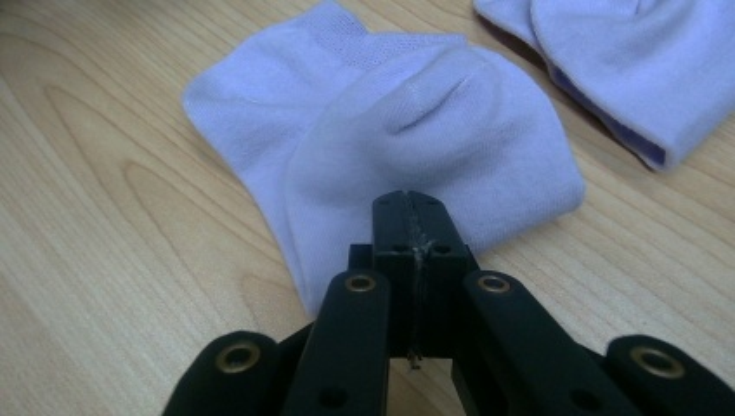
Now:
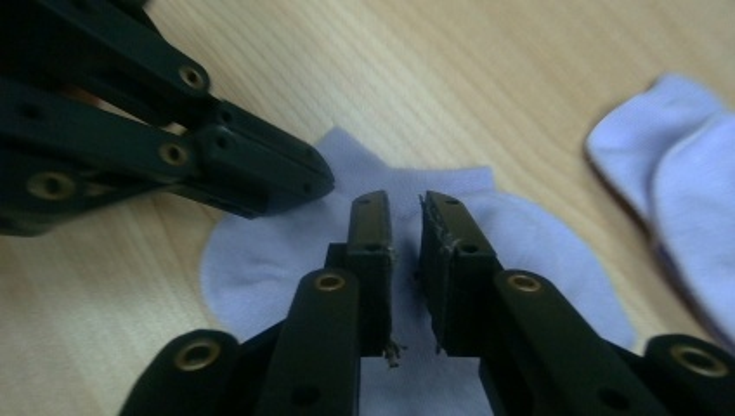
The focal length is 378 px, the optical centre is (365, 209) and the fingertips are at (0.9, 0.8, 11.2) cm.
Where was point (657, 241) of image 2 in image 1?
[550, 63]
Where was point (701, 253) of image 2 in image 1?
[584, 57]
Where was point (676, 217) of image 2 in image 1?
[556, 32]
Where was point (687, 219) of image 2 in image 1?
[565, 30]
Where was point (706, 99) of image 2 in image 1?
out of view
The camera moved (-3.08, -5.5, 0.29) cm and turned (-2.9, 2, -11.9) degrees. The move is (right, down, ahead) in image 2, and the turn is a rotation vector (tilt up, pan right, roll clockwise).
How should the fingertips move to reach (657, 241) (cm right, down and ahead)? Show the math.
Match in image 1: (550, 63)
Lens distortion: small
Without the rotation = (550, 63) rotated by (2.9, -2, 11.9) degrees = (565, 84)
Disparity in y = 84 − 241 = -157 px
Pixels from centre = 84 − 209 = -125 px
Depth = (focal length × move down − pixels from centre × move ahead) / disparity = (378 × (-5.5) − (-125) × 0.29) / (-157) = (-2079 − (-36.25)) / (-157) = -2042.75 / (-157) = 13.0 cm
Right of the camera ≈ 10.2 cm
Down from the camera ≈ 1.1 cm
Offset = (right, down, depth) − fingertips = (10.2, 1.1, 13.0) − (0.9, 0.8, 11.2) = (9.3, 0.3, 1.8) cm
Between the fingers? no
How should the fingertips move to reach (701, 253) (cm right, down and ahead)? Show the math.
Match in image 1: (584, 57)
Lens distortion: small
Without the rotation = (584, 57) rotated by (2.9, -2, 11.9) degrees = (599, 85)
Disparity in y = 85 − 253 = -168 px
Pixels from centre = 85 − 209 = -124 px
Depth = (focal length × move down − pixels from centre × move ahead) / disparity = (378 × (-5.5) − (-124) × 0.29) / (-168) = (-2079 − (-35.96)) / (-168) = -2043.04 / (-168) = 12.2 cm
Right of the camera ≈ 11.0 cm
Down from the camera ≈ 1.5 cm
Offset = (right, down, depth) − fingertips = (11.0, 1.5, 12.2) − (0.9, 0.8, 11.2) = (10.1, 0.7, 1.0) cm
Between the fingers? no
